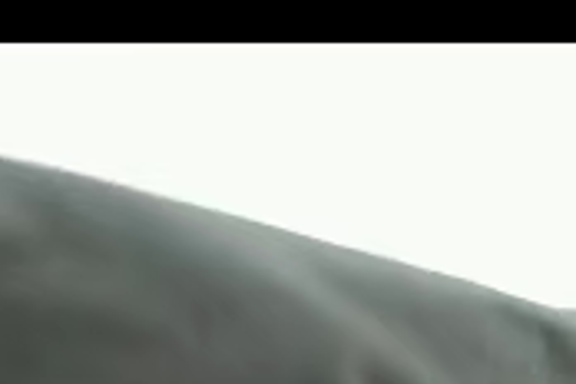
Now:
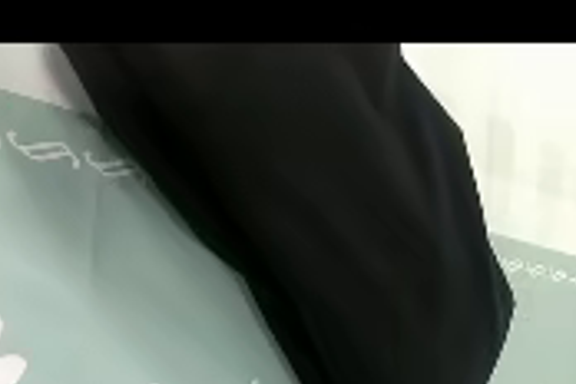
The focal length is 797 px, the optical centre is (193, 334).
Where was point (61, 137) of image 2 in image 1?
out of view
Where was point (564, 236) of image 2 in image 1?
out of view
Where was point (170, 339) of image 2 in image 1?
out of view
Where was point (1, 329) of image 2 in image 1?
out of view
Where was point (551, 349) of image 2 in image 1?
out of view
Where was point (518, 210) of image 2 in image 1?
out of view
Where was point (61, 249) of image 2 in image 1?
out of view
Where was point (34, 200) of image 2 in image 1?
out of view
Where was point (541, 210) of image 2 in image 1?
out of view
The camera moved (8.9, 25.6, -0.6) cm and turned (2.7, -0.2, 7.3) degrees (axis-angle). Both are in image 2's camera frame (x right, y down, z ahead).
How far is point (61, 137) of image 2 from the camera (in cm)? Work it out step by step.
In image 1: out of view, so can't triangulate
Depth by eye ≈ 32.1 cm
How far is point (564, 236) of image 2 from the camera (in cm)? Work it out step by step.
In image 1: out of view, so can't triangulate
Depth by eye ≈ 61.5 cm
